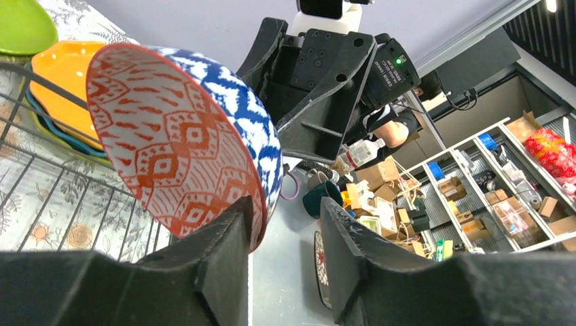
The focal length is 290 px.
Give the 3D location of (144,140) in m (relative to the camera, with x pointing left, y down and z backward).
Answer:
(0.086, -0.015, -0.172)

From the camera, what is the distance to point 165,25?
63.3 centimetres

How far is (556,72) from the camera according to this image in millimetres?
3678

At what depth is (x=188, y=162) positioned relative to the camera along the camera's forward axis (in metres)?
0.178

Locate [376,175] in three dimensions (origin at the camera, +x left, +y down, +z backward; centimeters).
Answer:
(-106.5, 11.6, -356.5)

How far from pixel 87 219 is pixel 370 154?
0.894 meters

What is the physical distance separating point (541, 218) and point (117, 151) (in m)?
4.189

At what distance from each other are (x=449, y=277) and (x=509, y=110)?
4902mm

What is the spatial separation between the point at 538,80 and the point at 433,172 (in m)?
1.740

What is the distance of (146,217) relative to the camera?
1.401 ft

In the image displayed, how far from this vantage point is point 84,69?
1.384 ft

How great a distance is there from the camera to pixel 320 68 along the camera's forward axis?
0.779 ft

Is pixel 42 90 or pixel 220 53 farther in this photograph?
pixel 220 53

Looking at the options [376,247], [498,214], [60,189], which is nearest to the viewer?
[376,247]

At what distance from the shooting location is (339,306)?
0.301ft

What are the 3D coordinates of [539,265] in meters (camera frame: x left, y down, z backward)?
(-0.028, 0.011, -0.033)

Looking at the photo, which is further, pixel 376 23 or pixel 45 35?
pixel 376 23

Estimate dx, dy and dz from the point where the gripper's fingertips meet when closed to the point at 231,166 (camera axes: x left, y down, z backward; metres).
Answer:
(0.031, -0.019, -0.021)

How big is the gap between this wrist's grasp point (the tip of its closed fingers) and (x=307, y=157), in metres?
0.068

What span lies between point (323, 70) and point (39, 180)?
0.353 metres

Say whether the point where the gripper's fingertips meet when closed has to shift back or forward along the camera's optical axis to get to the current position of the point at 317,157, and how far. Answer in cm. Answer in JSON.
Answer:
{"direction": "forward", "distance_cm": 7.1}

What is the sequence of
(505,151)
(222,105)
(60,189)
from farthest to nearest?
(505,151)
(60,189)
(222,105)

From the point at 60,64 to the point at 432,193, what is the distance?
437.3 cm

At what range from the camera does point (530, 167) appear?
3.422m

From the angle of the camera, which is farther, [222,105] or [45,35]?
[45,35]

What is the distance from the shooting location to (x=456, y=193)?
3884mm

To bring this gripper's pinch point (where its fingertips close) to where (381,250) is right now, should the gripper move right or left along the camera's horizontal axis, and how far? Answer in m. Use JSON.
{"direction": "right", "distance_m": 0.027}
